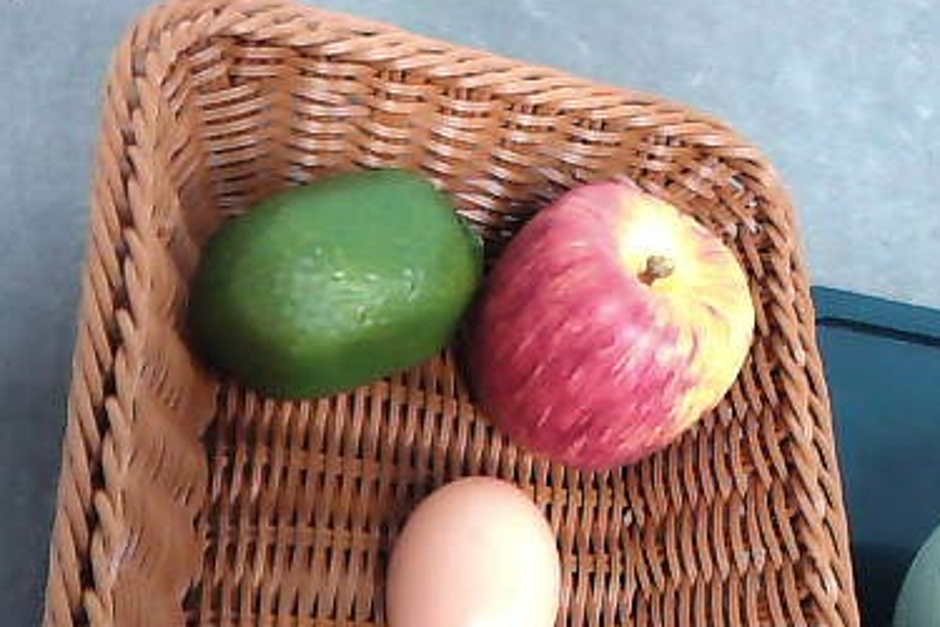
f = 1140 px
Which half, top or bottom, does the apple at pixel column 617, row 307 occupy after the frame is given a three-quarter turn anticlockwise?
bottom
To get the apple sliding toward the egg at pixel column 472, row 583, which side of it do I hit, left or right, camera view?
right
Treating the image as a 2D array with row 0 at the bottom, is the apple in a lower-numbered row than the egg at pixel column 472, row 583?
no
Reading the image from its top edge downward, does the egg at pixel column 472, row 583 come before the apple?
no
